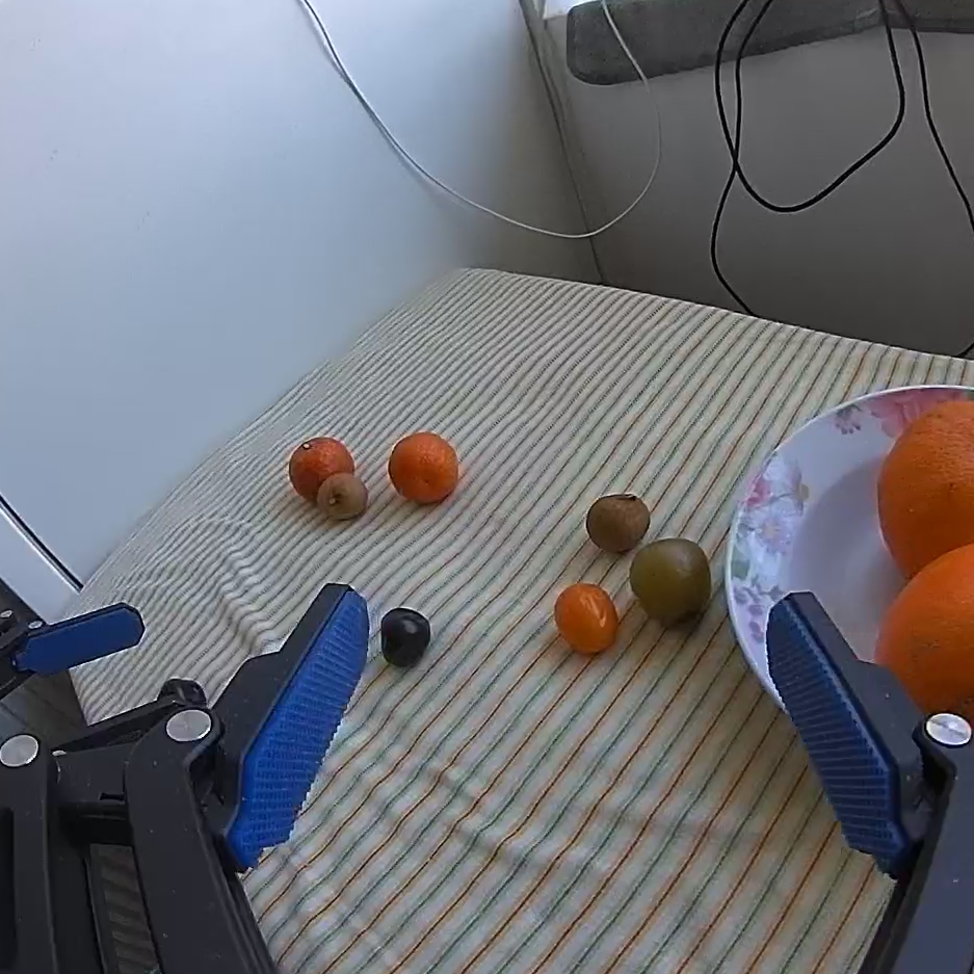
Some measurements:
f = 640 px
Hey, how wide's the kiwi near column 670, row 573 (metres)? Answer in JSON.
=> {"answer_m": 0.030}
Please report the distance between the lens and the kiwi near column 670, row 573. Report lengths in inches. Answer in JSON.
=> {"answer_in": 9.1}
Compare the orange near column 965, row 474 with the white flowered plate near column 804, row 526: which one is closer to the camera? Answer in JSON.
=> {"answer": "orange"}
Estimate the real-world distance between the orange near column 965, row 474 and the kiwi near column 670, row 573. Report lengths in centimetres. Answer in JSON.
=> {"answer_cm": 11.2}
